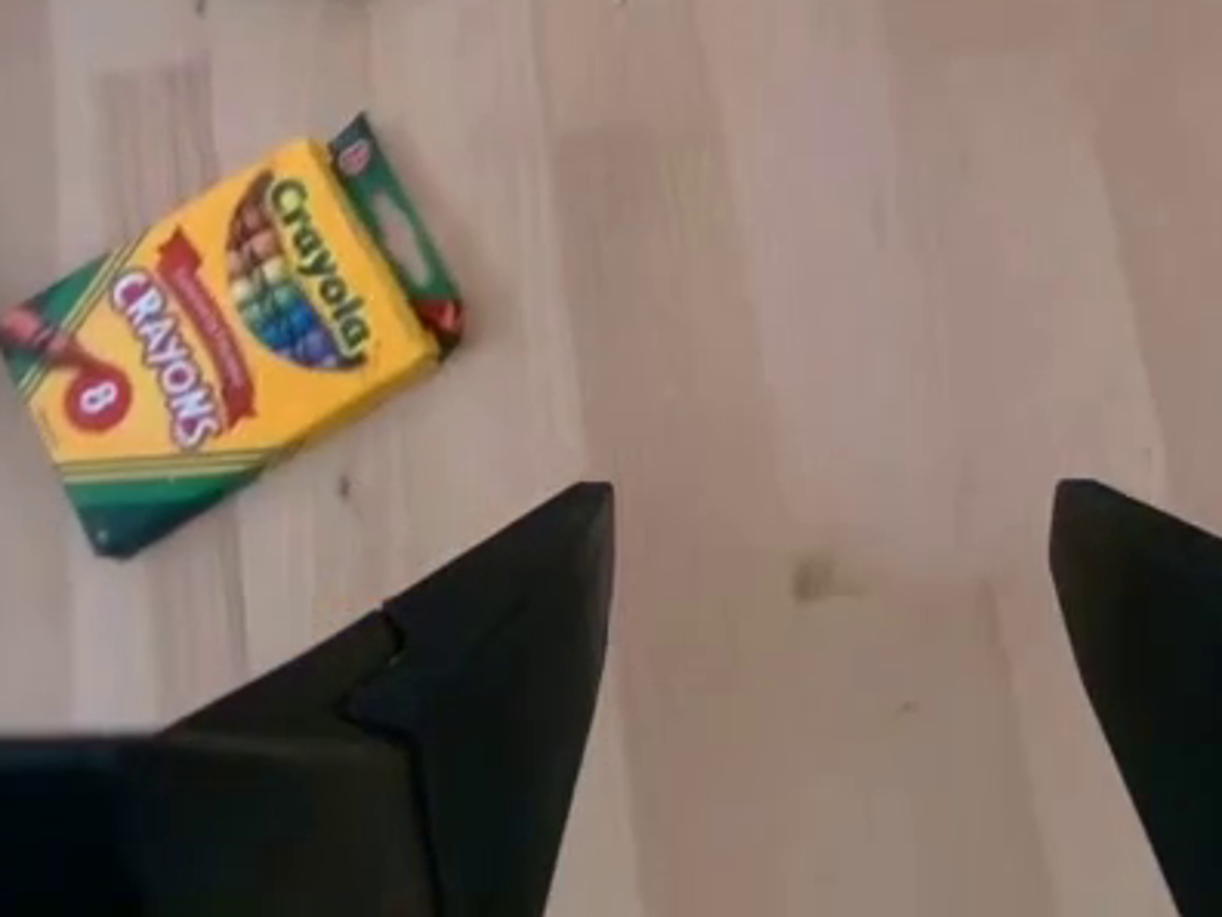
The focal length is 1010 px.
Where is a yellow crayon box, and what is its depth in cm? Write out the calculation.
Location: (251, 319)
Edge pixels: (48, 445), (417, 221)
Apparent size = sqrt((417 - 48)^2 + (445 - 221)^2) = 432 px
Actual size ≈ 10.9 cm
Distance = focal length * actual size / apparent size = 1010 * 10.9 / 432 = 25.5 cm
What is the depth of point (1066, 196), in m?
0.255
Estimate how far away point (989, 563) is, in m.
0.242
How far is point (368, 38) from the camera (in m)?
0.278
